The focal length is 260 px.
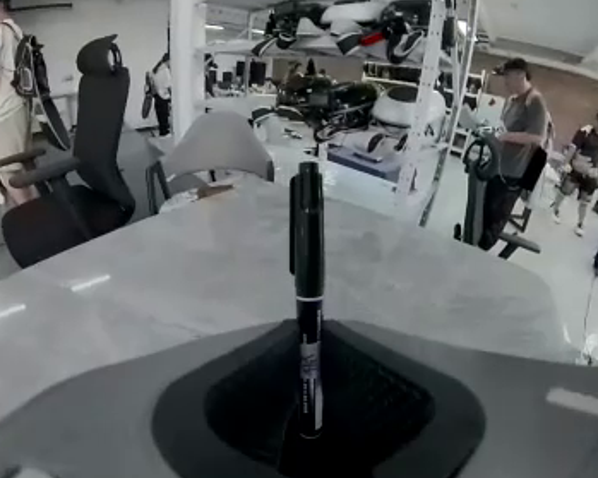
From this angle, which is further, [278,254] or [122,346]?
[278,254]

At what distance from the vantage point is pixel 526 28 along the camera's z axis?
2.659 metres

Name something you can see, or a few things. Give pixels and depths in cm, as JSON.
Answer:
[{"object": "black marker", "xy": [305, 276], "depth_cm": 10.8}]

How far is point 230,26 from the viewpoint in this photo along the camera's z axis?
4.833 meters

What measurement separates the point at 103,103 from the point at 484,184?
159.1cm

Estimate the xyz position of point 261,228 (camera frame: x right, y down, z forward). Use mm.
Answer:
(-66, -17, 449)

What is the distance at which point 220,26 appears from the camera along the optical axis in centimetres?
474.8

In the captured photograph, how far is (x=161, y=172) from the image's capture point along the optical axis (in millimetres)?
1022

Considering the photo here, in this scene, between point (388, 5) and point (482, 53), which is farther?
point (482, 53)

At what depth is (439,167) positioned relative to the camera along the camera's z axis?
137.2 centimetres

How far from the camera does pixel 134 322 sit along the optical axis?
27.0 cm

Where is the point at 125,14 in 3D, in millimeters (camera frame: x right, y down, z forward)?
(-3301, -3978, 3176)

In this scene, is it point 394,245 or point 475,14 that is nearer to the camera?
point 394,245

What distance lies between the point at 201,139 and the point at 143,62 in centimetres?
488.7

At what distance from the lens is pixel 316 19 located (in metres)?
0.980

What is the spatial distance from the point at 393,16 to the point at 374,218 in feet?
2.744

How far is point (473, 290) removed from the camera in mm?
333

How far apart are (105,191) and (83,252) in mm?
878
